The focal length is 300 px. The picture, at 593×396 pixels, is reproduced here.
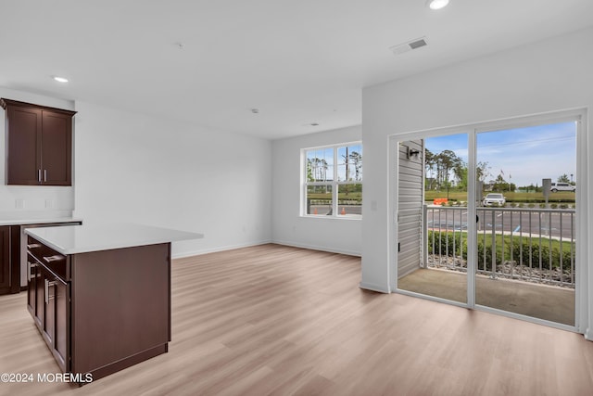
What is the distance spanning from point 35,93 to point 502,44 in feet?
19.3

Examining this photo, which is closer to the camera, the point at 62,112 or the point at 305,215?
the point at 62,112

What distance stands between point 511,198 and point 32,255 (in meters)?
4.66

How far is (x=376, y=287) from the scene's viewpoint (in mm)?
3924

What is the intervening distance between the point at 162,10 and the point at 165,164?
12.4ft

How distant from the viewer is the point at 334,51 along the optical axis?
3055 mm

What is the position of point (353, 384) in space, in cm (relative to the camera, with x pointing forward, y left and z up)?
(199, -38, -123)

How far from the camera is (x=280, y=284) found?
4215 mm

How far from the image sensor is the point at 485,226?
129 inches

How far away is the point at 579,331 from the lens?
106 inches

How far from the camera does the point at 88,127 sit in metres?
4.80

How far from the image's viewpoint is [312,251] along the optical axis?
6672 mm

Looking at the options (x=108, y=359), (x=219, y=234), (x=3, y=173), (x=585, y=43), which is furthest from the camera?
(x=219, y=234)

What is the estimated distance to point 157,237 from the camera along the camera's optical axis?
2195mm

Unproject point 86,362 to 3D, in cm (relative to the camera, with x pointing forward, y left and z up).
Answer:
(198, 138, -108)

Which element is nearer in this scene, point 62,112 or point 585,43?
point 585,43

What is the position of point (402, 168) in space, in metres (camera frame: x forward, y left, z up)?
(4.04, -1.42, 0.40)

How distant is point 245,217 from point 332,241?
2148 mm

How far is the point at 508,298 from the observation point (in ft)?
10.9

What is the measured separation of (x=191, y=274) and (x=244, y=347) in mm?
2506

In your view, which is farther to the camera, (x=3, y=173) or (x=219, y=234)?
(x=219, y=234)

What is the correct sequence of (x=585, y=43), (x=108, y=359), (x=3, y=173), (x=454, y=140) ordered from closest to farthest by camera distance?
1. (x=108, y=359)
2. (x=585, y=43)
3. (x=454, y=140)
4. (x=3, y=173)

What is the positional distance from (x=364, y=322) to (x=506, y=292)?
1769 mm
